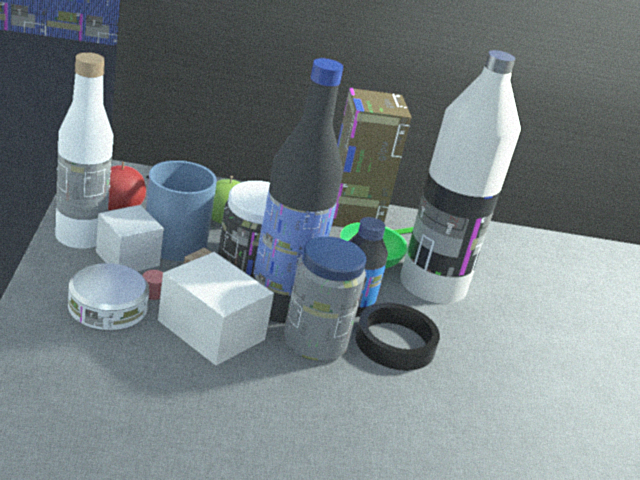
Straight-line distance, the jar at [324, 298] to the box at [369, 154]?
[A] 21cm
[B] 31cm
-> [B] 31cm
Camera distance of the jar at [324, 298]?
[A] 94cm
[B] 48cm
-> [A] 94cm
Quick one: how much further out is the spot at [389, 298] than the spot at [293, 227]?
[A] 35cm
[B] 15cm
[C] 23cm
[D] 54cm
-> [B] 15cm
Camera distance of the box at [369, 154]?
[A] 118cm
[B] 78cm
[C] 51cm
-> [A] 118cm
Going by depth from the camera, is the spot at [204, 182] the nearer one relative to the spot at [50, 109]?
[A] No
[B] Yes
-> [B] Yes
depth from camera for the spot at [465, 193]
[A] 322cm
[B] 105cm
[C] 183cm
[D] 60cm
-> [B] 105cm
